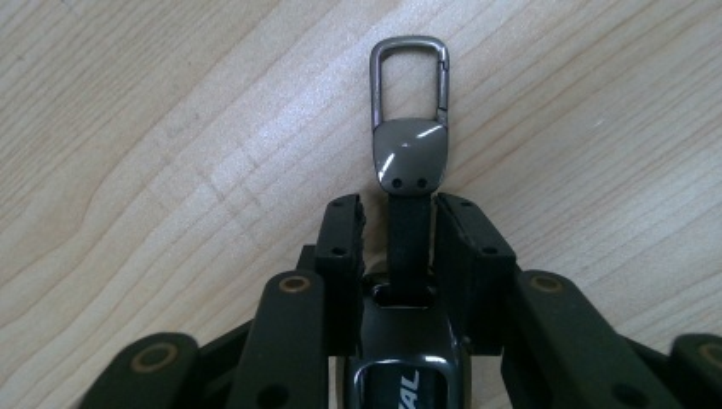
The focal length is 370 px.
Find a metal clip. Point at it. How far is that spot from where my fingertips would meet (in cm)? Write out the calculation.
Where the fingertips would meet: at (392, 229), depth ≈ 11.4 cm
Metal clip: at (409, 138), depth ≈ 8.7 cm
Ahead = object depth − fingertip depth = 8.7 − 11.4 = -2.7 cm
Right of the fingertips ≈ 0.2 cm
Down from the fingertips ≈ -2.3 cm
Total distance = √(ahead² + right² + down²) = √((-2.7)² + 0.2² + (-2.3)²) = 3.6 cm
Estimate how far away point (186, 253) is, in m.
0.124
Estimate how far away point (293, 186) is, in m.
0.115
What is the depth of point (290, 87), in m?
0.108
